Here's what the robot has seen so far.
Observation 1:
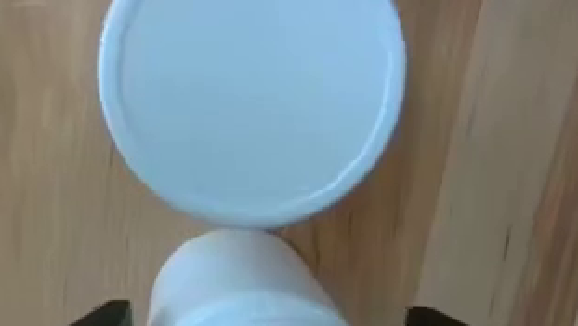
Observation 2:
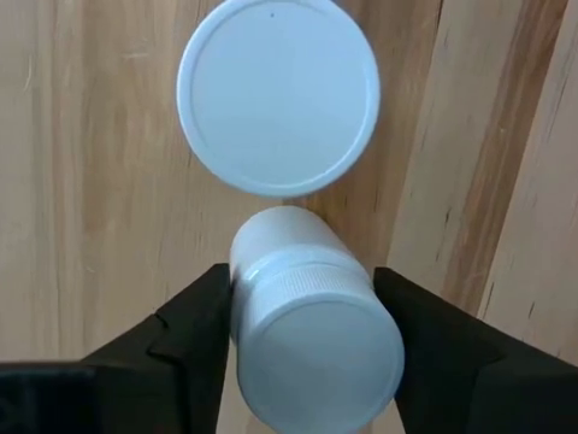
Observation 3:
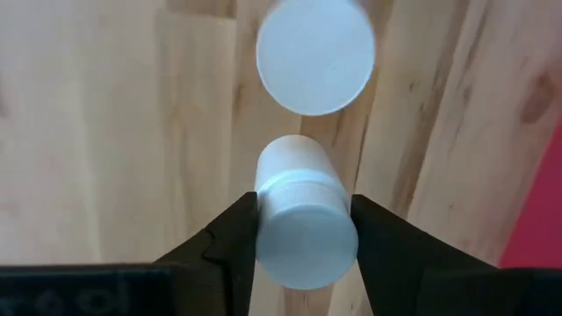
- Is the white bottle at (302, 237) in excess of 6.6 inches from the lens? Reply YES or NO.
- NO
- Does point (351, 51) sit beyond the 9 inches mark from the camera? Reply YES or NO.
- NO
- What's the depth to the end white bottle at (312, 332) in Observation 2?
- About 3.0 inches from the camera.
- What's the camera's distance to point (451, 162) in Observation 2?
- That's 5.8 inches.
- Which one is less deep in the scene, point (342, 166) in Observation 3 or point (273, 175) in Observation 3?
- Going with point (273, 175) in Observation 3.
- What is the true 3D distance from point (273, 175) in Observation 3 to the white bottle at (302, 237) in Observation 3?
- It comes to 1.0 inches.
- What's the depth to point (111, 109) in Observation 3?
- About 6.8 inches from the camera.
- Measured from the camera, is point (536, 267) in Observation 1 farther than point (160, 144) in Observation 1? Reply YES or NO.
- YES
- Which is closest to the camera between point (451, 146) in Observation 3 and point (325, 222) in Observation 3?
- Point (325, 222) in Observation 3 is nearer the lens.
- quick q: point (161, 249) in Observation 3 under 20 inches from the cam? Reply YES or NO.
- YES
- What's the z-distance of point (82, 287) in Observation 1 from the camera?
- Around 5.4 inches.
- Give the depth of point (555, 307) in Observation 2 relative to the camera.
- Around 6.6 inches.
